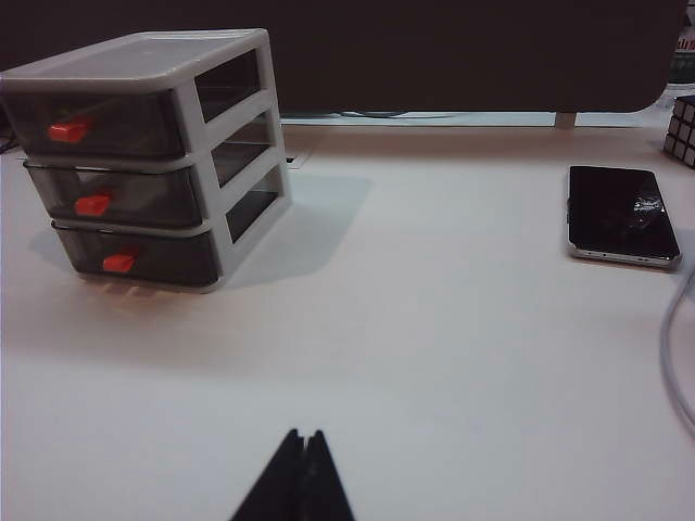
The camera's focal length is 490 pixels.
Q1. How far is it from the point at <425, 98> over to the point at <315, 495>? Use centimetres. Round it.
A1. 59 cm

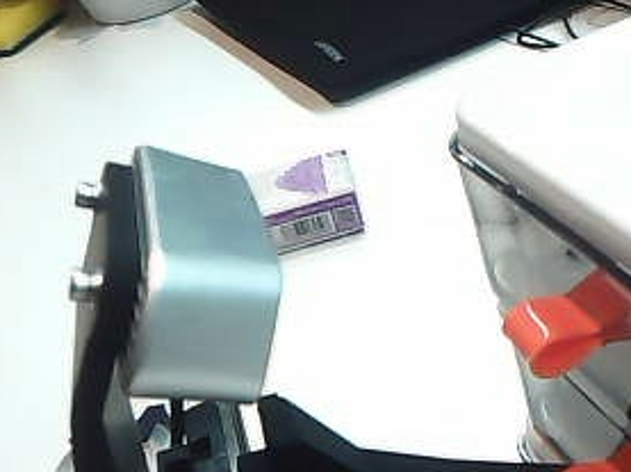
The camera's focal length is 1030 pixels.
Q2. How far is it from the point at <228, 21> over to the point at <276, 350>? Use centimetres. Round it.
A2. 44 cm

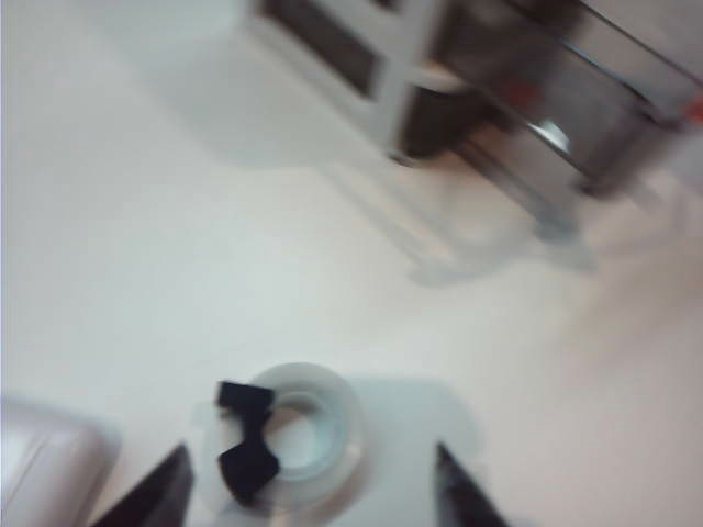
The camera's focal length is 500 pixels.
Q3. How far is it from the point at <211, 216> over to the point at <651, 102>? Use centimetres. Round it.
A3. 18 cm

